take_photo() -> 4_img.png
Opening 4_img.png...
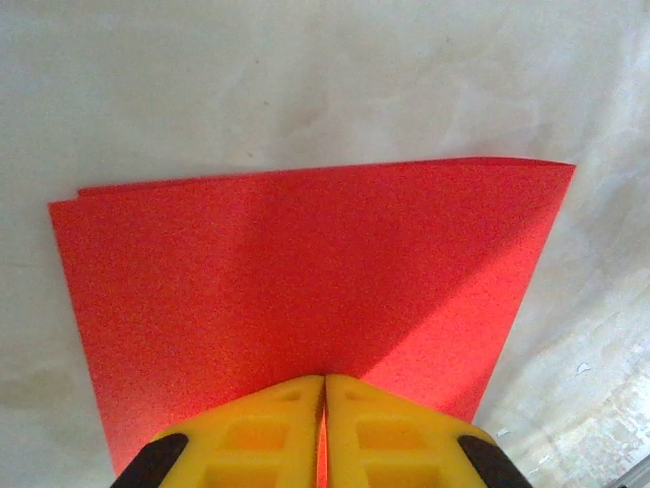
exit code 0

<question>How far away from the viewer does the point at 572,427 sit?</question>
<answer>about 22.1 cm</answer>
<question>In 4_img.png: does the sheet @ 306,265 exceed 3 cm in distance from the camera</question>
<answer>yes</answer>
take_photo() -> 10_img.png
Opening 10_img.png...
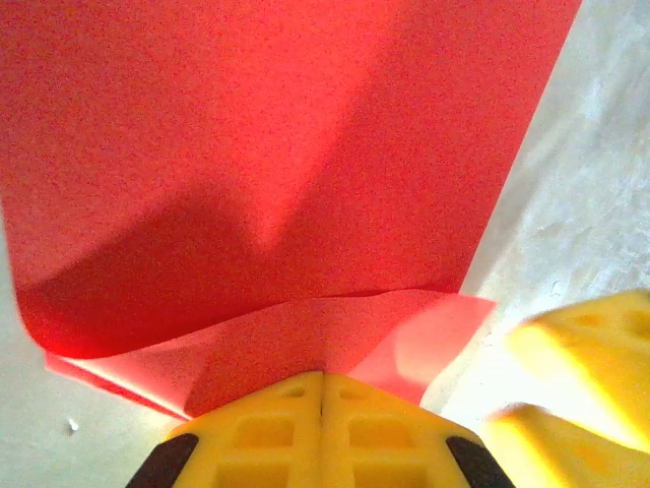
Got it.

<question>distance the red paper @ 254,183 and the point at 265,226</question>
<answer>about 0.8 cm</answer>
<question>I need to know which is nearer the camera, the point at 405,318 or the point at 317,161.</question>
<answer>the point at 317,161</answer>
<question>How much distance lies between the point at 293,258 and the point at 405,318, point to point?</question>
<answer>about 4.6 cm</answer>
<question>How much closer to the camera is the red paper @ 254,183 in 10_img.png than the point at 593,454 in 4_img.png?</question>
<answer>22.1 cm</answer>
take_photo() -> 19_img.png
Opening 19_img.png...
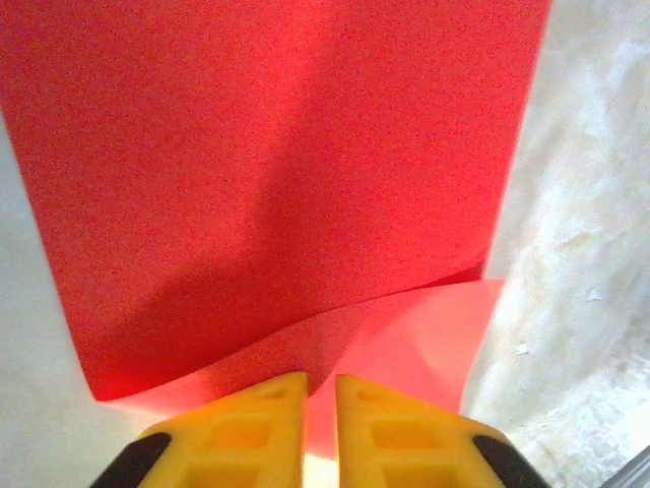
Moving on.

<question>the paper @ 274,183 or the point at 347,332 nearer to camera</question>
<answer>the paper @ 274,183</answer>
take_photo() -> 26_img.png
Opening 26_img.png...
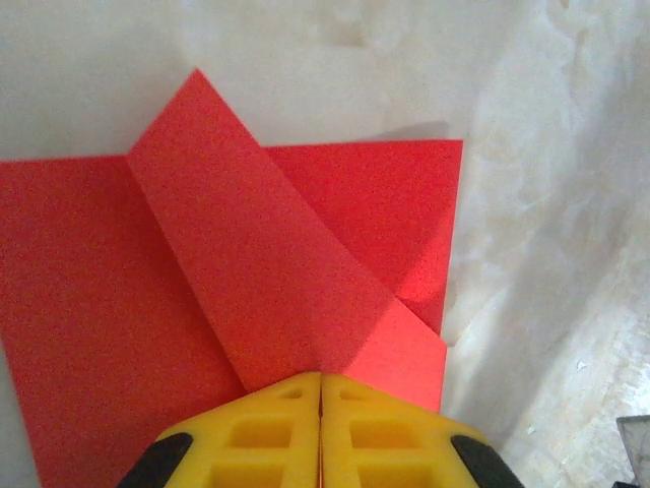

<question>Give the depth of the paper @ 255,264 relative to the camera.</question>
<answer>about 7.4 cm</answer>
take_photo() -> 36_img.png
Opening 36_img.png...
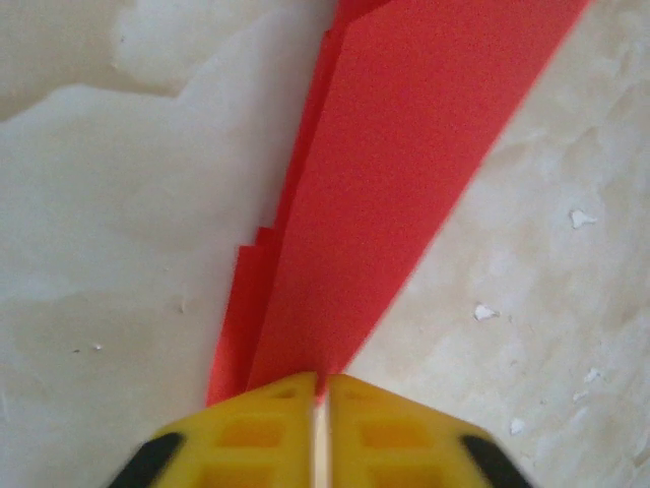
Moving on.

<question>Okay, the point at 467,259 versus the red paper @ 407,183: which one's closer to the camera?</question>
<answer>the red paper @ 407,183</answer>
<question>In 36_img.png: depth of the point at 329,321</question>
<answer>about 8.8 cm</answer>
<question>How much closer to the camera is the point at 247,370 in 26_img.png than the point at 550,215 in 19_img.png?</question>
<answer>5.4 cm</answer>
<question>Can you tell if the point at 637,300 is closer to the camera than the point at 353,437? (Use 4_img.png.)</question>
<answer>no</answer>
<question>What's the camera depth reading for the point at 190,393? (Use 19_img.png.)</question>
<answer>about 7.9 cm</answer>
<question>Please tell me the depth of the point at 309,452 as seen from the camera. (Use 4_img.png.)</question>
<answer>about 5.9 cm</answer>
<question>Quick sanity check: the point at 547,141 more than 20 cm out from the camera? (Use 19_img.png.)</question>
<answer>no</answer>
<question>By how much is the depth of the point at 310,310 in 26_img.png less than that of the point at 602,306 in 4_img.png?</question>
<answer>7.7 cm</answer>
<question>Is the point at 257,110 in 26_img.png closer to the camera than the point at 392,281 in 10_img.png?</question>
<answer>yes</answer>
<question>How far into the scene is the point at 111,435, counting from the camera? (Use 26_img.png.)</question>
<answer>about 6.7 cm</answer>
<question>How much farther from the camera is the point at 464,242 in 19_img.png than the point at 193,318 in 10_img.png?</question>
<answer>4.5 cm</answer>
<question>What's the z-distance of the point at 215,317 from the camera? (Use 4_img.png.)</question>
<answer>about 7.0 cm</answer>
